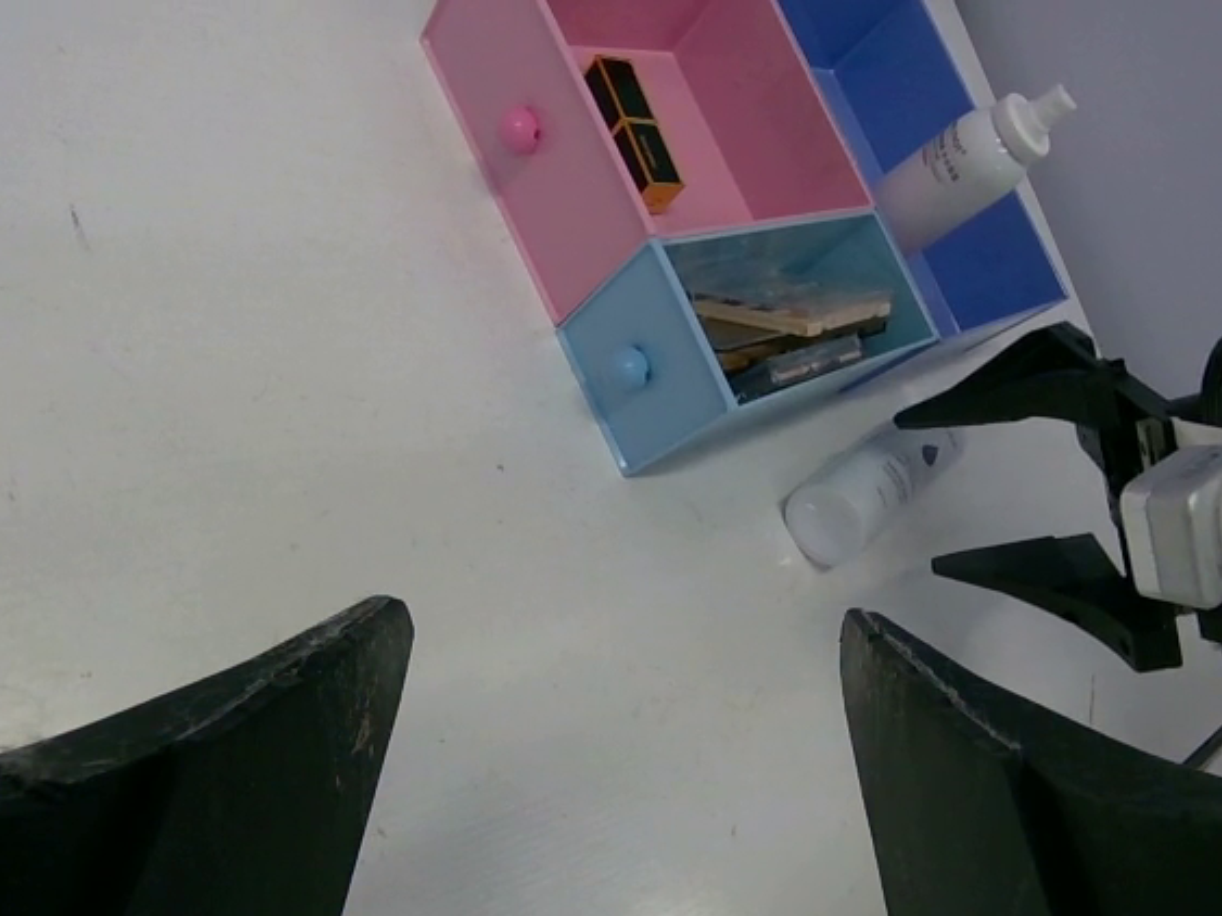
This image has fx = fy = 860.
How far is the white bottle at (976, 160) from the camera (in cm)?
42.5
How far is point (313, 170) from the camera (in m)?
0.333
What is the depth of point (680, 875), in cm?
33.6
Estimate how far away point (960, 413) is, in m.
0.375
